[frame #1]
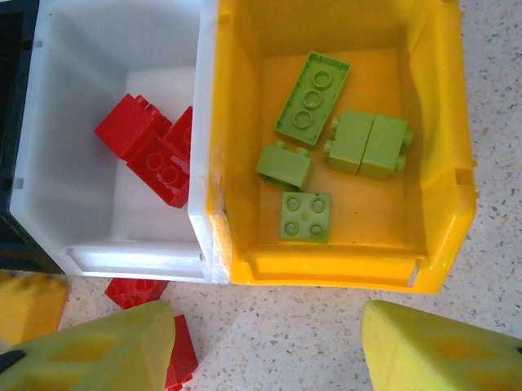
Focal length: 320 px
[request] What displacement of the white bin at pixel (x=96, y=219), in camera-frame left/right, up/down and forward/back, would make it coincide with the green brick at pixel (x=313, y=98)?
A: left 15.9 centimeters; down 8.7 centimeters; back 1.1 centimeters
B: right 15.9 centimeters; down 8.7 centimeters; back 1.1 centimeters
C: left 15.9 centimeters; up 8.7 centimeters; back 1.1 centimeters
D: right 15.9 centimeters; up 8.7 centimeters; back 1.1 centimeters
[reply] D
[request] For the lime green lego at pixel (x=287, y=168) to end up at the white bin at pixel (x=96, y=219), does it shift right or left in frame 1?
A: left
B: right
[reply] A
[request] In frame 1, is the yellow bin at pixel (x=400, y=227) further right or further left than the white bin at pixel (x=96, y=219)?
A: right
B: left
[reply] A
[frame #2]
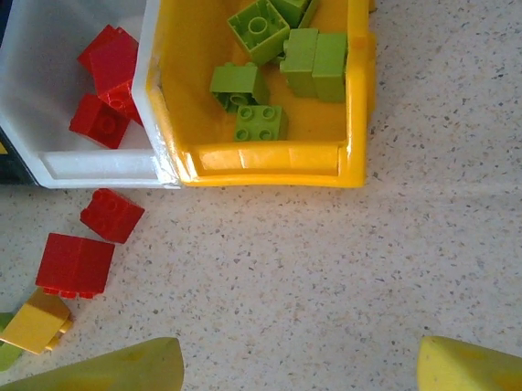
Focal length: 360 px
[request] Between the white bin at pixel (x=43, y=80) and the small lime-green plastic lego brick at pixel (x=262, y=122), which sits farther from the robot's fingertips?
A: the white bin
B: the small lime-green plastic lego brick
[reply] A
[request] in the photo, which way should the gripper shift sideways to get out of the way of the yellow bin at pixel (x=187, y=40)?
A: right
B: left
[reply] A
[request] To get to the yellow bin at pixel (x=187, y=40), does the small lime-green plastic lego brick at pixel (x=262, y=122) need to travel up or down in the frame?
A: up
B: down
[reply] A
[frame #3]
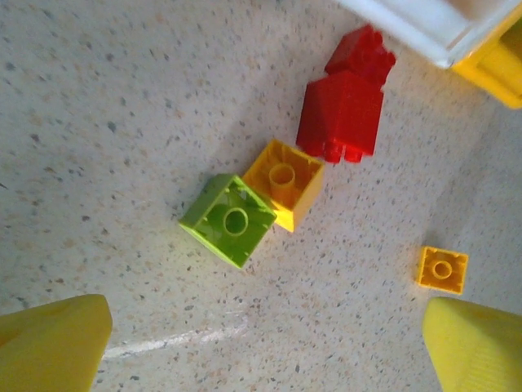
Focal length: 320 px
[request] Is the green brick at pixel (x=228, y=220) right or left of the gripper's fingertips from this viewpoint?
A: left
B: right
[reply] A
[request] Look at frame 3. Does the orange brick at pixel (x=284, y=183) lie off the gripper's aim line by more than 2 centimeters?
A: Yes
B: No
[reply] B
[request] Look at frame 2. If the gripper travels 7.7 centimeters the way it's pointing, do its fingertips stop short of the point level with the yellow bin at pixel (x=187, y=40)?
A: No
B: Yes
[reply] B
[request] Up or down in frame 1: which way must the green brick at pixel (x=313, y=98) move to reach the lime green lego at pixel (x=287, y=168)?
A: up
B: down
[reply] B
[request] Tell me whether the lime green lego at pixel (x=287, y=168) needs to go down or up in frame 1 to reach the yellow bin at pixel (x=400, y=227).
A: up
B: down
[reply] B
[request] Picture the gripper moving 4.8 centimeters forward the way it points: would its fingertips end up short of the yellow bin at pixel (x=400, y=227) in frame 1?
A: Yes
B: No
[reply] A
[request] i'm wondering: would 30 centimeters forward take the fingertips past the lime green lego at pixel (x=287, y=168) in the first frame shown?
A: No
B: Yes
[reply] B
